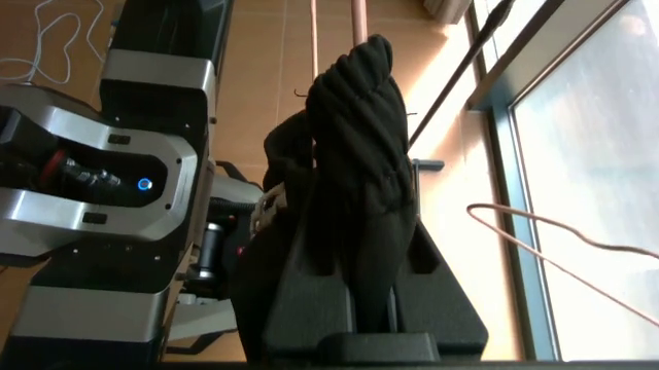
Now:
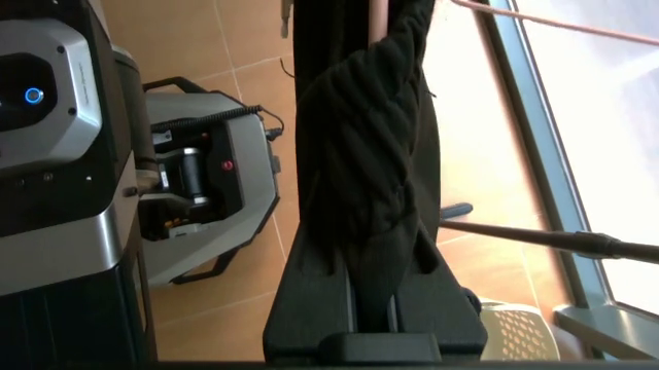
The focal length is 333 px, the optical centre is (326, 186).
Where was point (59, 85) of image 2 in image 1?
[167, 185]
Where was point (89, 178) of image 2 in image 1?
[157, 258]
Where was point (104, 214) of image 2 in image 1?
[160, 293]
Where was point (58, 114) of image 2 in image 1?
[157, 205]
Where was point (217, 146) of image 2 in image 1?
[239, 231]
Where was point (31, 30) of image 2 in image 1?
[165, 142]
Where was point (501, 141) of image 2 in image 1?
[495, 301]
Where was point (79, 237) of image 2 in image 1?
[132, 307]
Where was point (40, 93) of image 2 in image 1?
[150, 184]
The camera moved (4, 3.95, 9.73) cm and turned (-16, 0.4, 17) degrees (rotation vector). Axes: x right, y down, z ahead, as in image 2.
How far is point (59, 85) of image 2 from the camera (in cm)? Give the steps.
Match in image 1: (167, 185)
Lens distortion: small
Without the rotation = (167, 185) rotated by (16, -0.4, -17) degrees = (154, 140)
Parallax in x = 154 - 59 = 95 px
Pixels from centre = 154 - 326 = -172 px
Depth = (focal length * move right - pixels from centre * move ahead) / parallax = (333 * 4 - (-172) * 9.73) / 95 = (1332 - (-1673.56)) / 95 = 3005.56 / 95 = 31.6 cm
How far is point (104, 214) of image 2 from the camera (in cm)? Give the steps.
Match in image 1: (160, 293)
Lens distortion: small
Without the rotation = (160, 293) rotated by (16, -0.4, -17) degrees = (191, 239)
Parallax in x = 191 - 104 = 87 px
Pixels from centre = 191 - 326 = -135 px
Depth = (focal length * move right - pixels from centre * move ahead) / parallax = (333 * 4 - (-135) * 9.73) / 87 = (1332 - (-1313.55)) / 87 = 2645.55 / 87 = 30.4 cm
